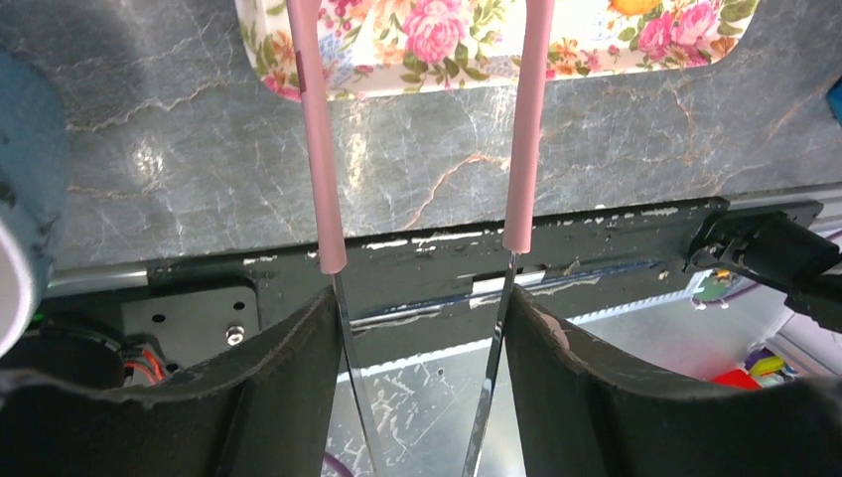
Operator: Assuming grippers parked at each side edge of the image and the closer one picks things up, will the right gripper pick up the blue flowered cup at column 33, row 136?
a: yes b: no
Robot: b: no
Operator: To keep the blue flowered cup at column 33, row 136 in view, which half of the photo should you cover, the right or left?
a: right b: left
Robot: a: right
